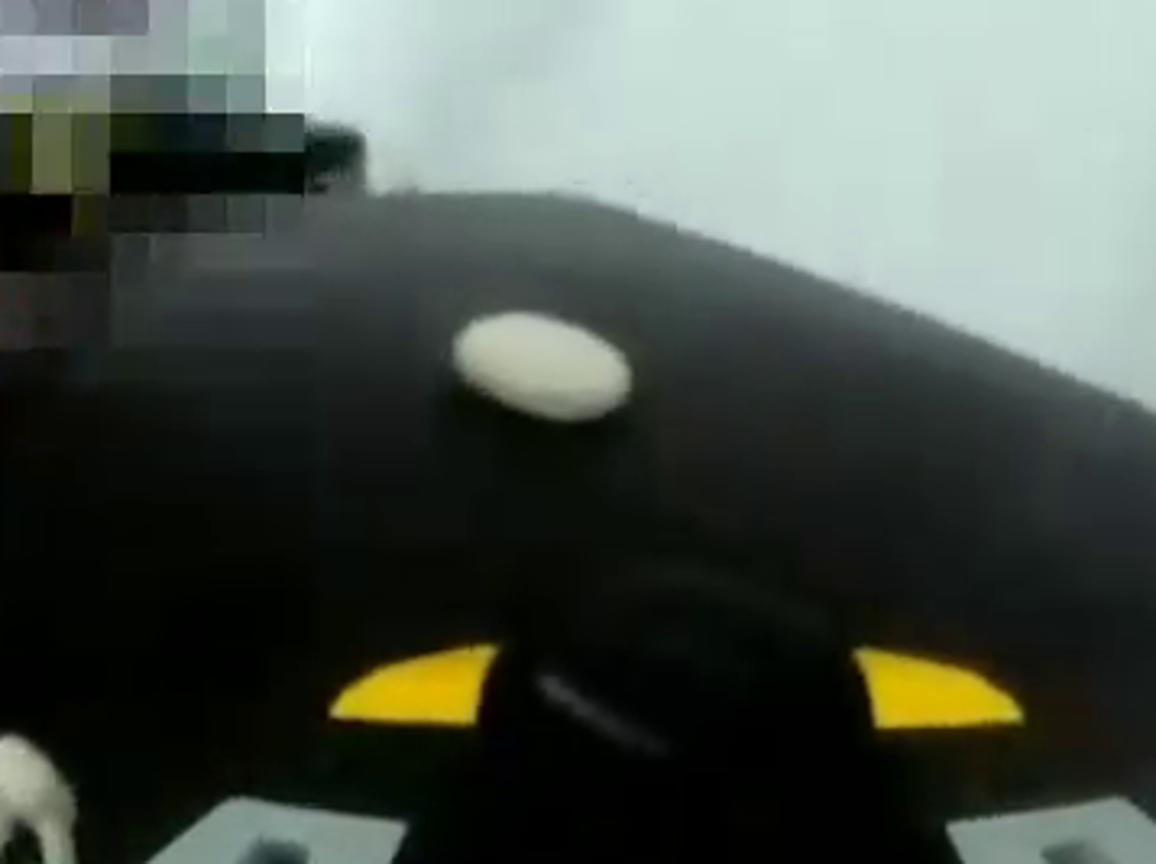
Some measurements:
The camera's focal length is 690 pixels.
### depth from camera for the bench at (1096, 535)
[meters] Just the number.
0.206

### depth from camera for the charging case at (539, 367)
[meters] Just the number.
0.223

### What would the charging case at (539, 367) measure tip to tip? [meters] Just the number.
0.064

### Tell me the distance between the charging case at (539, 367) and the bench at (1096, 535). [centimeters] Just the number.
20.5

